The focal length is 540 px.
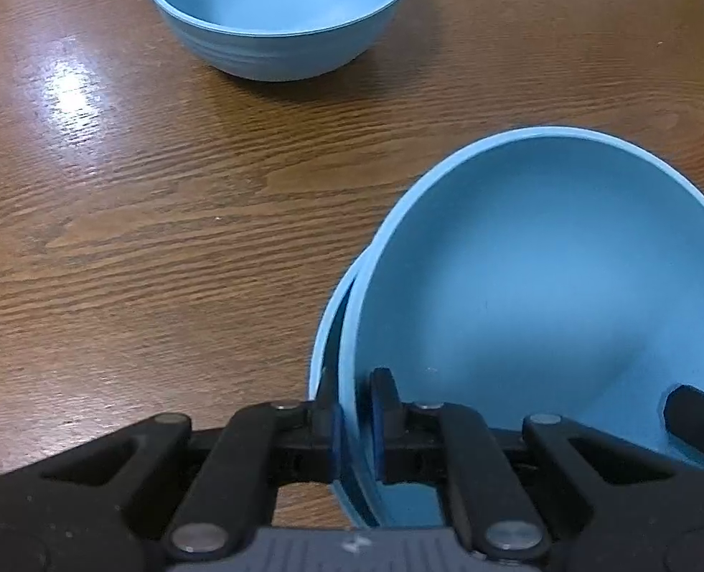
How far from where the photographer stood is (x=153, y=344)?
244mm

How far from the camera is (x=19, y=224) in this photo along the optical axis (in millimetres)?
257

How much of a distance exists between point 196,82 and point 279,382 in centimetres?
18.3

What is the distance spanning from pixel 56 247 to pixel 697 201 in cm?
29.3

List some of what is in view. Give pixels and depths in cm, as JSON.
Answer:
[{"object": "brown table", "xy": [74, 202], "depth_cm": 26.5}]

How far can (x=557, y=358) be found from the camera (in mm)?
196

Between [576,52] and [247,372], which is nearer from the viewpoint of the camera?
[247,372]

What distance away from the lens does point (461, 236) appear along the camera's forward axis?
17.5cm

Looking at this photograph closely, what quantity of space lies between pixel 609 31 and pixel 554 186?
0.887ft

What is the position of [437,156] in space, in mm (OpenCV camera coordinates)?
(48, -72, 291)

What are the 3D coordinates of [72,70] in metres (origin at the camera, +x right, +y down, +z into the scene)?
(-0.183, -0.137, 0.295)

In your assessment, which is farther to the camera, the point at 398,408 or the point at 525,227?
the point at 525,227

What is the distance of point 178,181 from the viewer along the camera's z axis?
0.274 m

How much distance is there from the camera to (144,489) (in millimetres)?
72

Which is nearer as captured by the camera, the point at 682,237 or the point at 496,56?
the point at 682,237

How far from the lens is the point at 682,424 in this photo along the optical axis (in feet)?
0.520

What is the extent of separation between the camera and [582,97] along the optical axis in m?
0.318

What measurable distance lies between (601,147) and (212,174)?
19.7 cm
